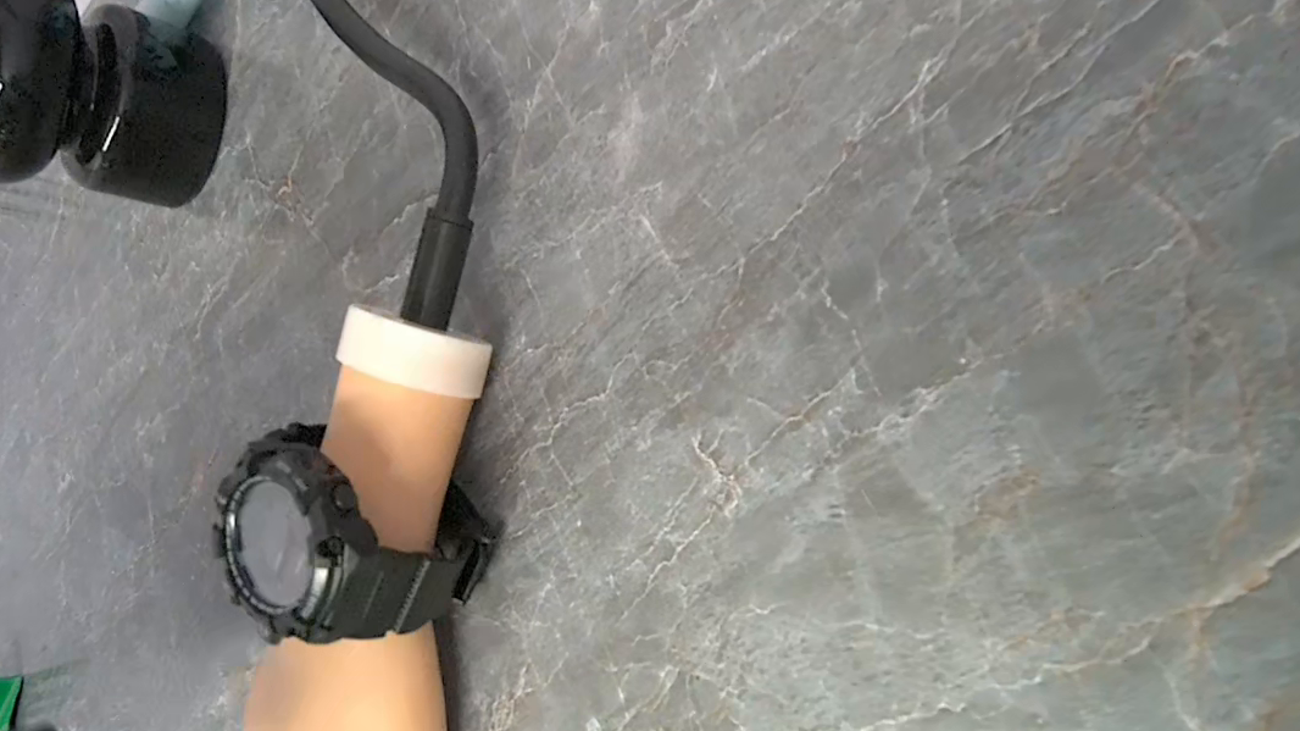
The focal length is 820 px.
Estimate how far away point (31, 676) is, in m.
0.57
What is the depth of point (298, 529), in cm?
24.3
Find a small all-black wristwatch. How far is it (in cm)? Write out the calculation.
Pixel: (320, 582)
Endpoints: (218, 497), (450, 605)
Span in the image = √((450 - 218)² + (605 - 497)²) = 256 px
Physical span ≈ 8.1 cm
Depth = focal length · physical span / span in the image = 820 · 8.1 / 256 = 25.9 cm
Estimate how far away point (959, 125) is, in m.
0.20
